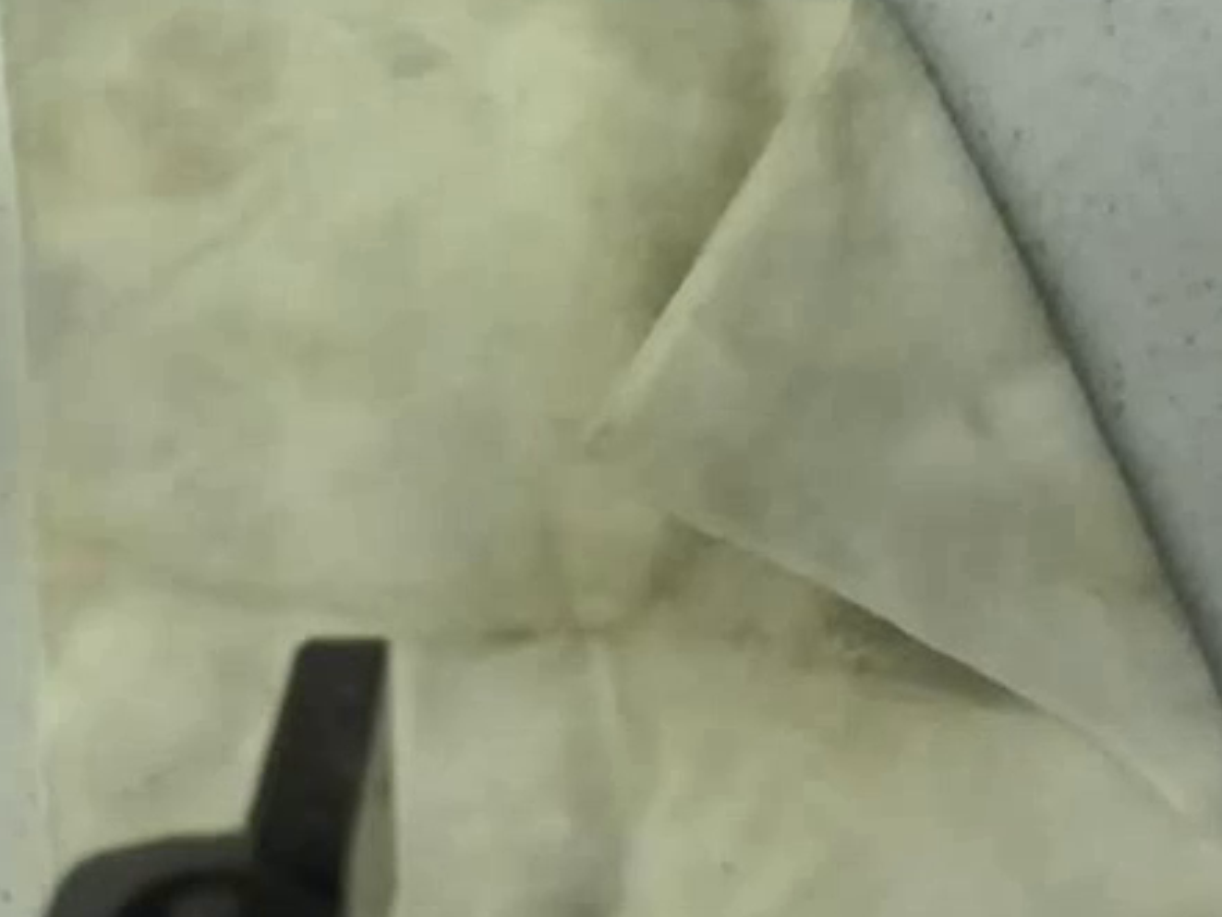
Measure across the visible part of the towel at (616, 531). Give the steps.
True size: about 24.1 cm
Opposite edges: (29, 555), (1142, 510)
Size in the image = sqrt((1142 - 29)^2 + (555 - 510)^2) = 1114 px
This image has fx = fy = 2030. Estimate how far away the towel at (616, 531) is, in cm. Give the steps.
Depth = focal length * true size / size in the image = 2030 * 24.1 / 1114 = 43.9 cm
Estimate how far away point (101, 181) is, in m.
0.41
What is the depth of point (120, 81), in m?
0.41
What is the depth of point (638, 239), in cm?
40.7
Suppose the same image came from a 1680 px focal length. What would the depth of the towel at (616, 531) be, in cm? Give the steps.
Depth = focal length * true size / size in the image = 1680 * 24.1 / 1114 = 36.3 cm
